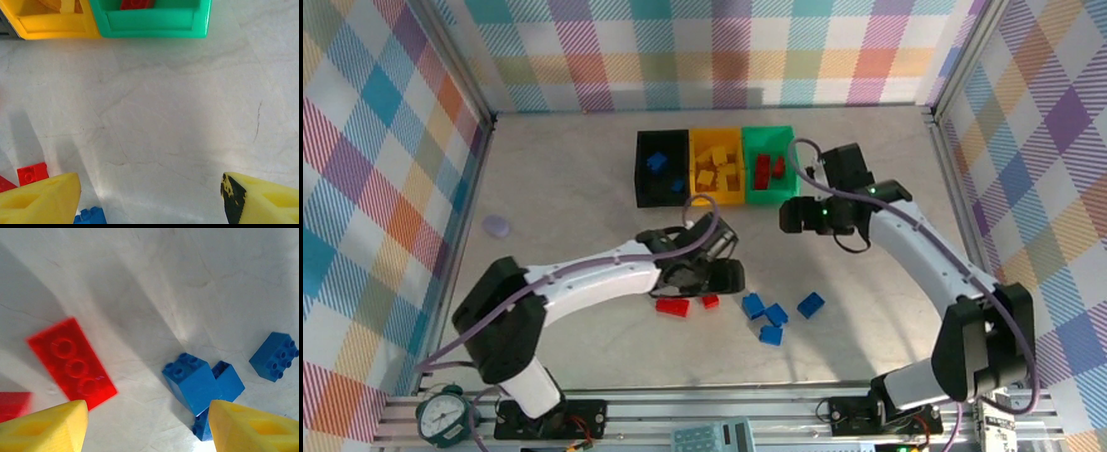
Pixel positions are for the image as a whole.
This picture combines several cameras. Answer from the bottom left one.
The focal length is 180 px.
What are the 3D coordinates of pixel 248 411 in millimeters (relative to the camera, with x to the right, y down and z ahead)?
(42, 29, 75)

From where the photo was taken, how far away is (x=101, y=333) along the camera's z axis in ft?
0.480

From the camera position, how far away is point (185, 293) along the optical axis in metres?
0.167

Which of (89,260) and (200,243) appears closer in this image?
(89,260)

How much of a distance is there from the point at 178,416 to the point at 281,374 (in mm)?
125

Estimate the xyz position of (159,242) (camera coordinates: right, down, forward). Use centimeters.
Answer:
(1.0, -8.1, 15.0)

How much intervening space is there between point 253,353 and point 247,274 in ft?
0.294

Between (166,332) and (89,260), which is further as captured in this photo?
(166,332)

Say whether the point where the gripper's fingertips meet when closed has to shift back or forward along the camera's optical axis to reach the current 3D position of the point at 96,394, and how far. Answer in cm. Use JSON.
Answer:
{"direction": "forward", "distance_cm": 3.9}

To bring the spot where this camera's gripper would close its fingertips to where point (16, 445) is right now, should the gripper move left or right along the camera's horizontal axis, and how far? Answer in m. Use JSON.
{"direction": "left", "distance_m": 0.042}

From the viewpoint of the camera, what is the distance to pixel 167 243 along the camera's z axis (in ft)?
0.500

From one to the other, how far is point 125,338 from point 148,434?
100mm

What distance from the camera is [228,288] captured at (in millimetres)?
183

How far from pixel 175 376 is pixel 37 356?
0.100m

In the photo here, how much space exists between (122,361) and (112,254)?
0.279 ft

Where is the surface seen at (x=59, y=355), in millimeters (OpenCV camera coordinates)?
(-57, 9, 118)

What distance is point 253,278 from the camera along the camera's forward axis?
19.2cm

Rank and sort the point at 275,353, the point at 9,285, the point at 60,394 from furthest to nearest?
the point at 275,353 > the point at 60,394 > the point at 9,285

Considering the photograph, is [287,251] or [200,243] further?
[287,251]

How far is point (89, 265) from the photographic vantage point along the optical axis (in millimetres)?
135

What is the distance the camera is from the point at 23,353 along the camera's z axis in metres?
0.129

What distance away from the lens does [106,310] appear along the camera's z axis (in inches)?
5.70

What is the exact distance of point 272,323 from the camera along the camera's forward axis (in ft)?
0.706

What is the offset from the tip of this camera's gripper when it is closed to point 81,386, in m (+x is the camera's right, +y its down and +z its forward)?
(-0.046, -0.003, 0.034)

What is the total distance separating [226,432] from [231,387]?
0.126 meters

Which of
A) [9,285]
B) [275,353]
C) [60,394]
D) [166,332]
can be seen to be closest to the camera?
[9,285]

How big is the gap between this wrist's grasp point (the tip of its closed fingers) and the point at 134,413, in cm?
8.5
